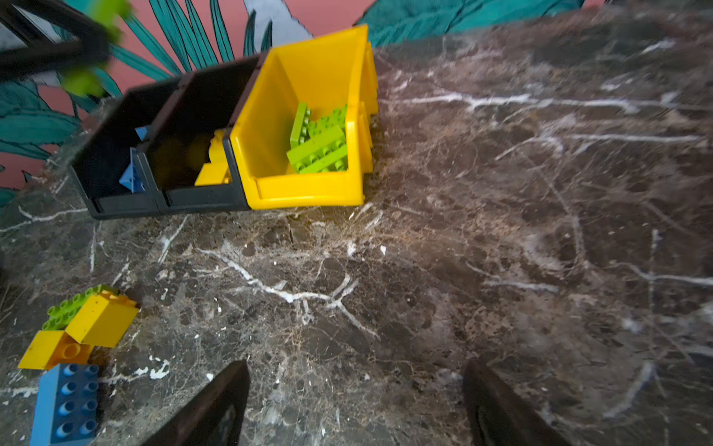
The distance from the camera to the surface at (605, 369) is 15.1 centimeters.
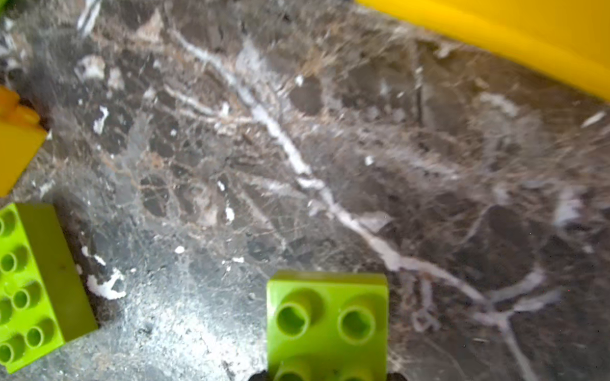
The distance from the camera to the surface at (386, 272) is 14.3 centimeters.
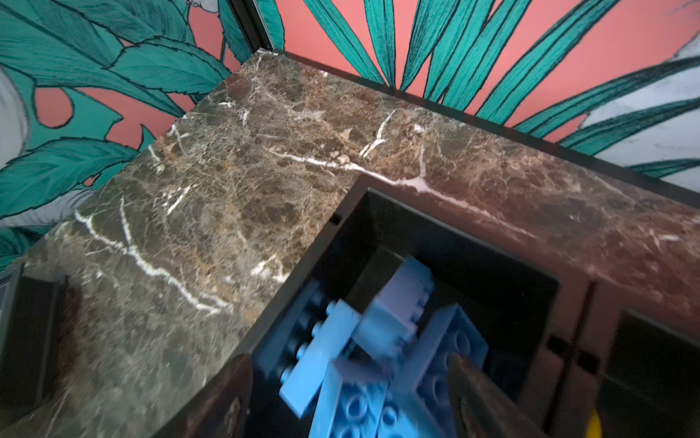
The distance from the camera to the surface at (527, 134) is 25.8 centimeters.
